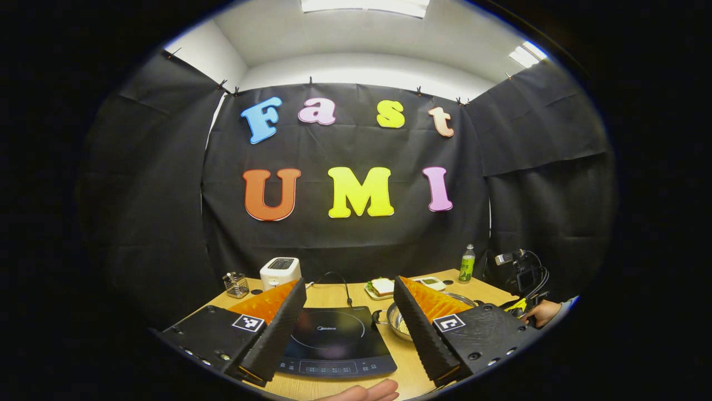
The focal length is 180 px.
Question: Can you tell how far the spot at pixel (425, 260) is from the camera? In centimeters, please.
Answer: approx. 84 cm

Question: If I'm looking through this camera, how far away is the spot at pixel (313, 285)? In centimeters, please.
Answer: approx. 69 cm

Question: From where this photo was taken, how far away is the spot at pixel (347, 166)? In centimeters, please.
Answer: approx. 86 cm

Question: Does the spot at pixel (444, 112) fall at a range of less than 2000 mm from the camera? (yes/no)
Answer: yes

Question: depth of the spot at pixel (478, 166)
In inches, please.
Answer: approx. 37 in

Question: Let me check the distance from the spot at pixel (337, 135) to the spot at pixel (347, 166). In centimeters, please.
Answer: approx. 20 cm

